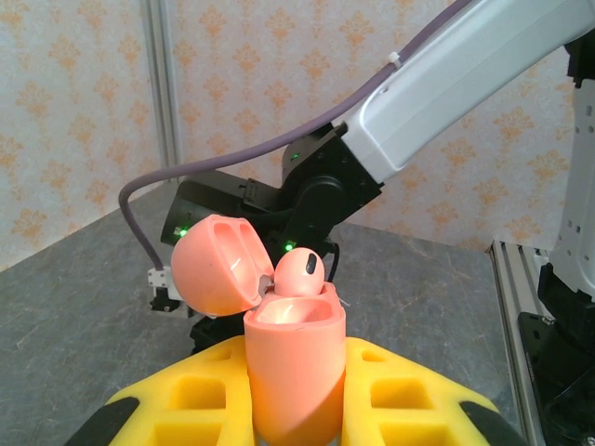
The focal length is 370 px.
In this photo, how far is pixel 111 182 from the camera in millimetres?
739

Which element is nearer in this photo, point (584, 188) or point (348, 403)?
point (348, 403)

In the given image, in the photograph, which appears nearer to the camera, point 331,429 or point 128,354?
point 331,429

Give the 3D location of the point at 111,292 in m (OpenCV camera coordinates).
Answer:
(-0.257, 0.097, 0.514)

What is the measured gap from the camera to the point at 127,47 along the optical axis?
0.705 meters

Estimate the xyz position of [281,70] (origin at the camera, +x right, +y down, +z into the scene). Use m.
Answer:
(-0.023, -0.296, 0.702)

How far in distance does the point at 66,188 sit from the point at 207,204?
0.504 metres

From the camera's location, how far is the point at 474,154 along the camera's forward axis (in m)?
0.644

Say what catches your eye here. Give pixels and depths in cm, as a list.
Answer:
- salmon-pink charging case [294, 372]: 6.6 cm

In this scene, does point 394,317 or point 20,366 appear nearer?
point 20,366

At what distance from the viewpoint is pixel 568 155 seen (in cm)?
59.5

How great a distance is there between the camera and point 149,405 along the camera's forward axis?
6.0 cm

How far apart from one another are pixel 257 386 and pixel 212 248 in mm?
28

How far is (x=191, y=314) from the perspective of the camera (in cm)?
35.2

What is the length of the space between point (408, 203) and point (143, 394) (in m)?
0.714

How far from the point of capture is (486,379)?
41.7 centimetres

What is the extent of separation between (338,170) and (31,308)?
0.464m

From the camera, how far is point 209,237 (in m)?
0.068
